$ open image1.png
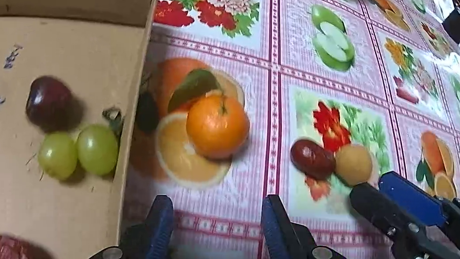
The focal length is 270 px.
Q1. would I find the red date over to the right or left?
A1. Right.

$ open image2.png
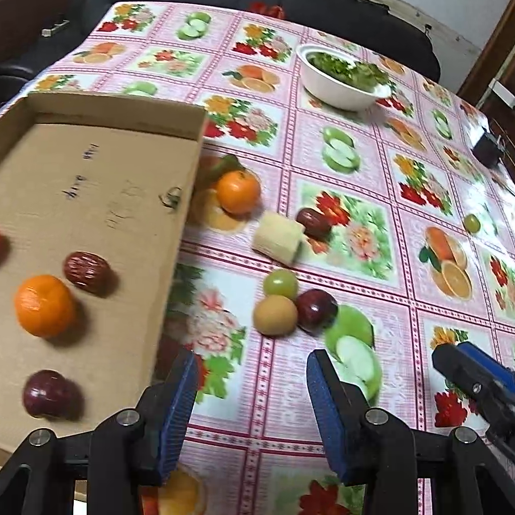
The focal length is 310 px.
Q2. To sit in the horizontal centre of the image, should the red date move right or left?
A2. Right.

